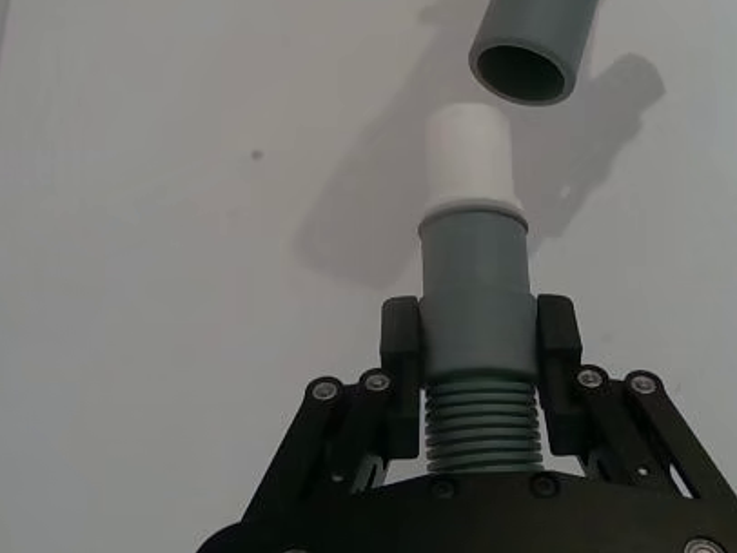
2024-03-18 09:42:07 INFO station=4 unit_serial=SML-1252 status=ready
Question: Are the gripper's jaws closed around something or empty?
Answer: Closed around something

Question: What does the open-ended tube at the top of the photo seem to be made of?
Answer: Grey plastic

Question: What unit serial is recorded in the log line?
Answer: The unit serial recorded is SML-1252.

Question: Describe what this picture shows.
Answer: A black gripper holds a grey hose fitting with a white end, near the open end of a grey tube, against a plain pale surface.

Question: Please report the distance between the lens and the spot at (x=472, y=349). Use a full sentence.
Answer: Looking through the camera, the spot at (x=472, y=349) is about 14.2 centimeters away.

